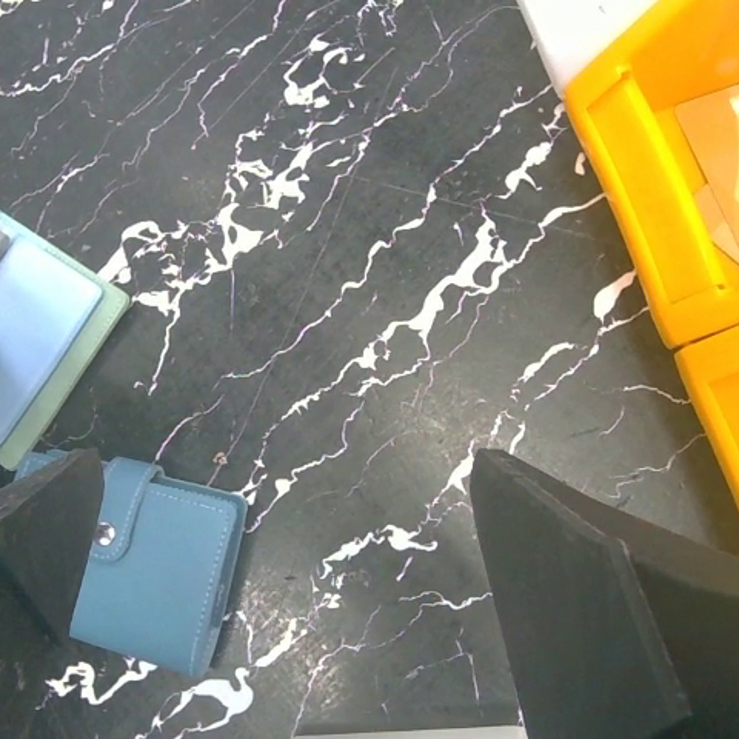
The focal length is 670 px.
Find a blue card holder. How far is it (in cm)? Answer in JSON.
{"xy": [163, 558], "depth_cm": 28.1}
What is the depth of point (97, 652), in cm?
30.1
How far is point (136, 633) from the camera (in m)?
0.28
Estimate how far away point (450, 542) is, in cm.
28.1
